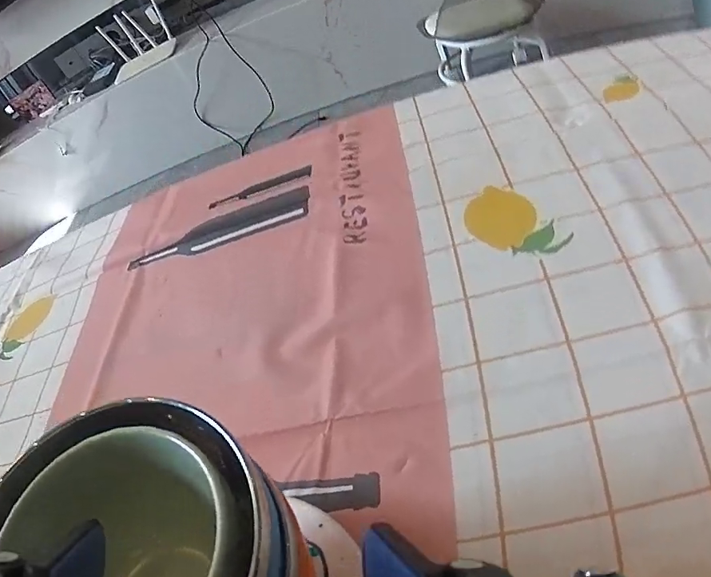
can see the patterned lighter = No
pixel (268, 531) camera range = 15.7 cm
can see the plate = Yes
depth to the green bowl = 17.5 cm
